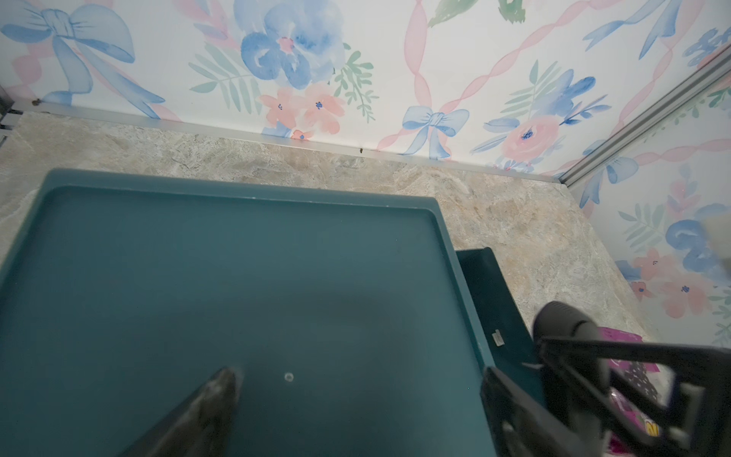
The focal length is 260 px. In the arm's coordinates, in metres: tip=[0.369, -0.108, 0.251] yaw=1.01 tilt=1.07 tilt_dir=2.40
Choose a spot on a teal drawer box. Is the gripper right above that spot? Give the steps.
Teal drawer box: at (238, 277)
Spot straight below the gripper: (349, 381)
Gap right in the picture ≈ -0.053 m
Gap up in the picture ≈ 0.038 m
Picture right, in the arm's axes = (cos(yaw), sin(yaw)) = (cos(1.01), sin(1.01)) = (0.532, 0.847)
Picture up, in the arm's axes = (-sin(yaw), cos(yaw)) = (-0.847, 0.532)
Move = gap right · picture right + gap up · picture up = -0.053 · (0.532, 0.847) + 0.038 · (-0.847, 0.532) = (-0.060, -0.025) m
New position = tip + move = (0.369, -0.108) + (-0.060, -0.025) = (0.309, -0.133) m
Distance to move = √((-0.060)² + (-0.025)²) = 0.065 m
Lined up (within 0.02 m)? 0.065 ≥ 0.02, so no
